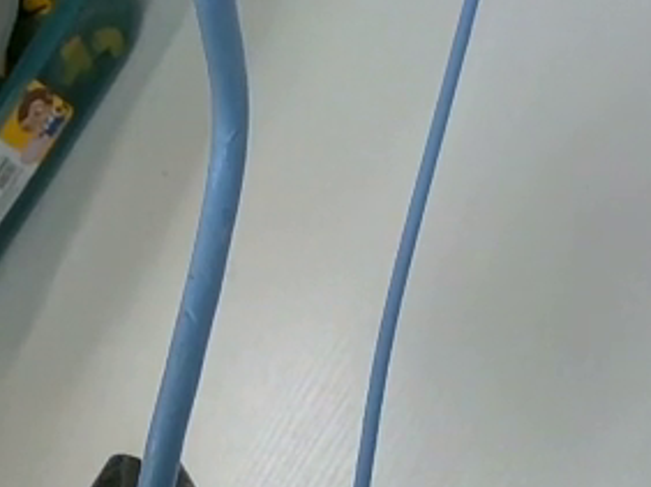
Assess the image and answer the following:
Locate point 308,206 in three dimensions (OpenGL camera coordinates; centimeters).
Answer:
(-1.1, 1.9, -48.5)

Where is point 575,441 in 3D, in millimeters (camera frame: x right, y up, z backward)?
(102, -83, -390)

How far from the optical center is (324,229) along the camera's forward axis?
0.476 metres

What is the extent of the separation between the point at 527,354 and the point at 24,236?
33.1 centimetres

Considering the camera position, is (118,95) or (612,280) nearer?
(612,280)

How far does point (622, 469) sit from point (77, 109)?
375mm

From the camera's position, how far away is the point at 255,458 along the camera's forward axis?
448 millimetres

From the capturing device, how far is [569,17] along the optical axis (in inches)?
18.07

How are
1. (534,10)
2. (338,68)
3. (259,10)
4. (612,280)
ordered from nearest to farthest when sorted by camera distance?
(612,280)
(534,10)
(338,68)
(259,10)

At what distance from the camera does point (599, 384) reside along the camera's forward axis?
39.4 centimetres

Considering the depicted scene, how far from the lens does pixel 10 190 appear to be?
0.543 m

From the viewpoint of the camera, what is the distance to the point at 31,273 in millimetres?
560

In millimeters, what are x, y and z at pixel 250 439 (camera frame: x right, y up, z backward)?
(-38, -99, -453)

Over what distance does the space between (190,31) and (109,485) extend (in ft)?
1.558

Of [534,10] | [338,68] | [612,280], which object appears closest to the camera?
[612,280]

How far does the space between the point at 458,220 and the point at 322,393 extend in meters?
0.104

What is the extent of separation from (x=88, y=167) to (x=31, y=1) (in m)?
0.106

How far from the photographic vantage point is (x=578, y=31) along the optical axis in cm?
45.5

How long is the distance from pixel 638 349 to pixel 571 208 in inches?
2.76

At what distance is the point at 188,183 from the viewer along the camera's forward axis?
0.526m

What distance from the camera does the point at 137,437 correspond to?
48.2 cm

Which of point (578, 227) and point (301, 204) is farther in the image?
point (301, 204)

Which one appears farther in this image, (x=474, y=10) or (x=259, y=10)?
(x=259, y=10)
